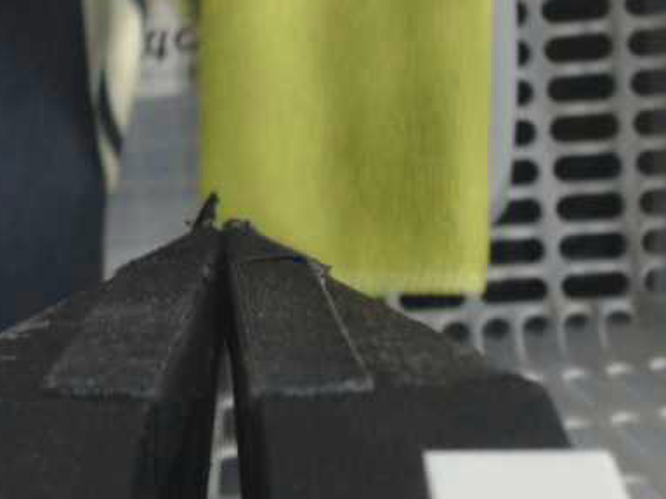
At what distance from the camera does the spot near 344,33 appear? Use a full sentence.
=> Relative to the camera, the spot near 344,33 sits at a depth of 299 mm.
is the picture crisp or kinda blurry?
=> kinda blurry
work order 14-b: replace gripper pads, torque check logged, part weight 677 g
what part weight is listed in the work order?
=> 677 g
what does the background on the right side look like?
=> it's a grey perforated panel, like the side of a basket or rack.
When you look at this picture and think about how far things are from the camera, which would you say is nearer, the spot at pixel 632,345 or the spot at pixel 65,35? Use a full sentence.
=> The spot at pixel 632,345 and the spot at pixel 65,35 differ in depth, and the closer of them is the spot at pixel 65,35.
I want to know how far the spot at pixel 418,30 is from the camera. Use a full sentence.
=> From the lens, the spot at pixel 418,30 is about 295 mm away.
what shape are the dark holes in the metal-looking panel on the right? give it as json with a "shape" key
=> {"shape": "rounded slots"}
